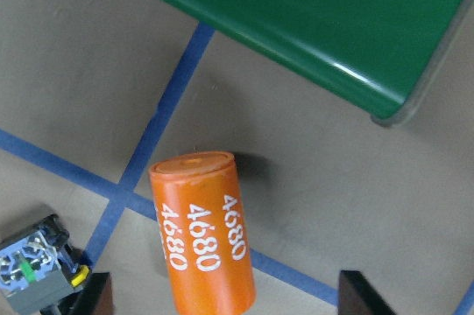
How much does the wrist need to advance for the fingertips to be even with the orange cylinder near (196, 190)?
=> Roughly 3.6 cm.
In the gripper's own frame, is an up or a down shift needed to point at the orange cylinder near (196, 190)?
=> Move the gripper up.
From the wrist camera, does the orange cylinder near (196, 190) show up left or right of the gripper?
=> Should be left.
